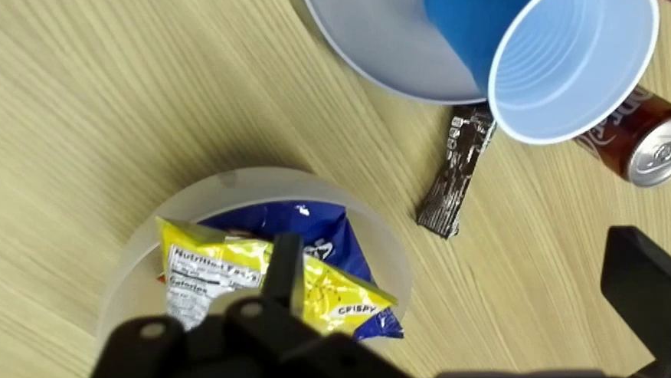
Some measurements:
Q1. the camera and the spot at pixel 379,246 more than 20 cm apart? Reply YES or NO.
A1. YES

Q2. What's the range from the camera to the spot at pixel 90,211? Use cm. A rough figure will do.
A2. 37 cm

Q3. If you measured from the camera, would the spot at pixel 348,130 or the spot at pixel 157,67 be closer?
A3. the spot at pixel 157,67

